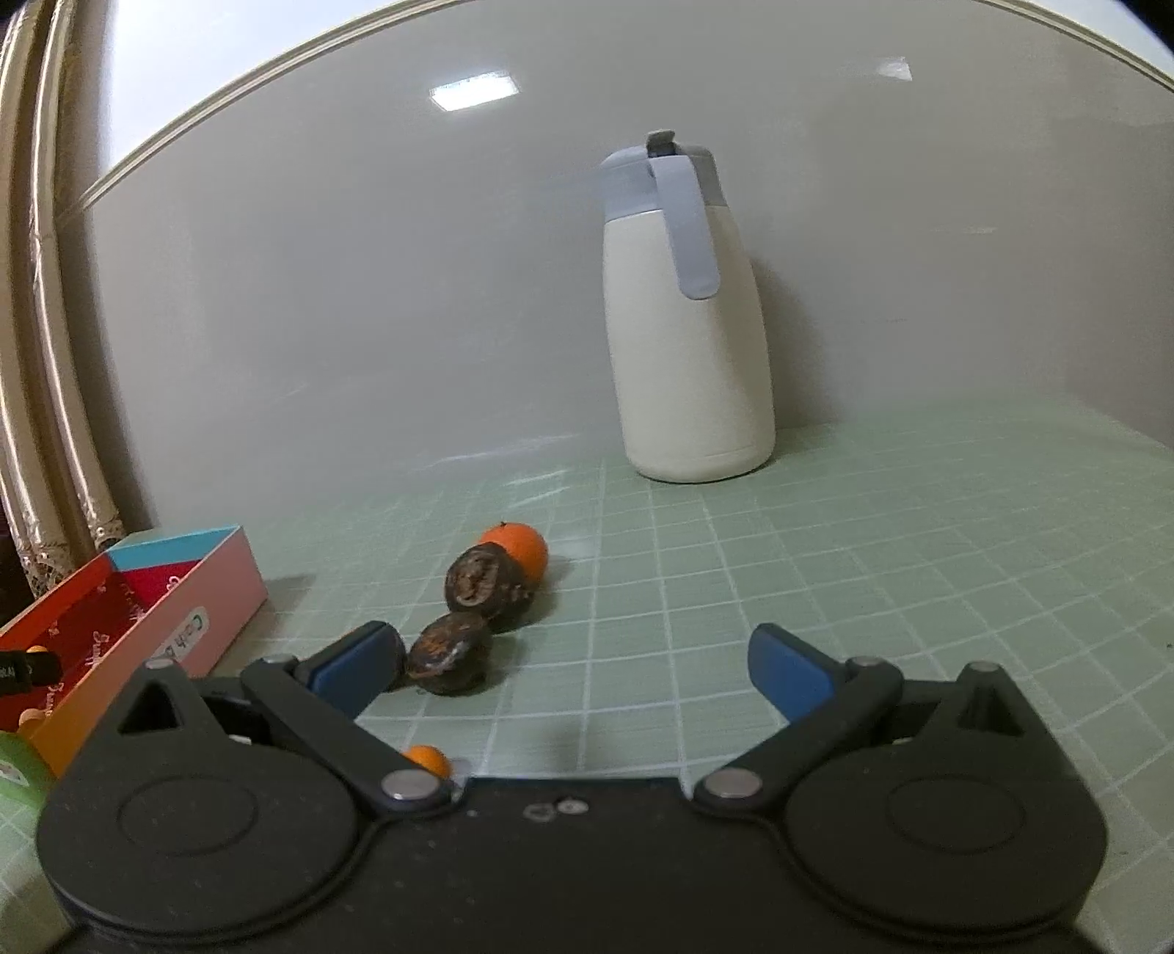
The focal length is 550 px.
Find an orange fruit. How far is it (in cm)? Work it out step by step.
Pixel: (519, 541)
Edges: (495, 527), (546, 567)
Apparent size = √((546 − 495)² + (567 − 527)²) = 65 px
Actual size ≈ 3.6 cm
Depth = focal length × actual size ÷ apparent size = 550 × 3.6 ÷ 65 = 30.5 cm
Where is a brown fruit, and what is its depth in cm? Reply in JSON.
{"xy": [450, 654], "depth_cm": 21.8}
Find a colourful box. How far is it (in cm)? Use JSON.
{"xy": [177, 597], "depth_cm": 24.1}
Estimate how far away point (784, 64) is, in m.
0.379
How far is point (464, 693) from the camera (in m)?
0.225
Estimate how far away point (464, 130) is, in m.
0.439
